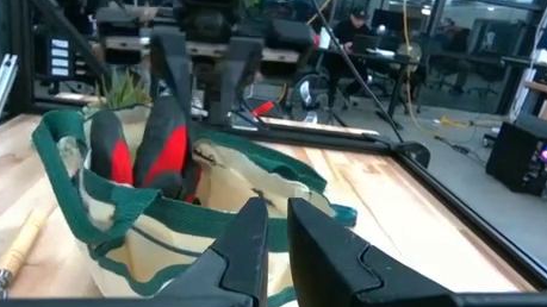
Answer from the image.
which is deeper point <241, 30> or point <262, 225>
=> point <241, 30>
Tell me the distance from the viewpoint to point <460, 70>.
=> 4.73 m
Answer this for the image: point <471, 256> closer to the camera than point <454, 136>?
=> yes
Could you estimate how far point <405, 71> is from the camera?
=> 4.28 m
